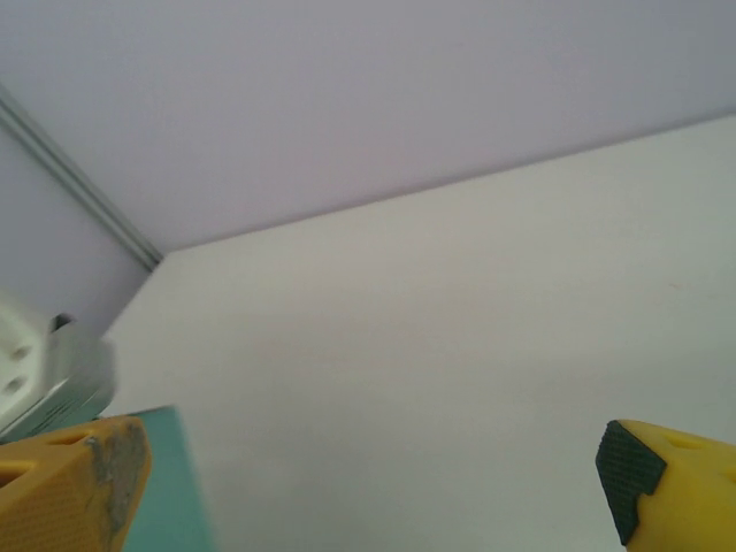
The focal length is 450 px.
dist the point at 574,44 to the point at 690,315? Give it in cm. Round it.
31 cm
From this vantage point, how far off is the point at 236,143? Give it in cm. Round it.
65 cm
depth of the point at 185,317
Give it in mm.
676 mm
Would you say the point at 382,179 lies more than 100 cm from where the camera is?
no
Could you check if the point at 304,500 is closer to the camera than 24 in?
yes
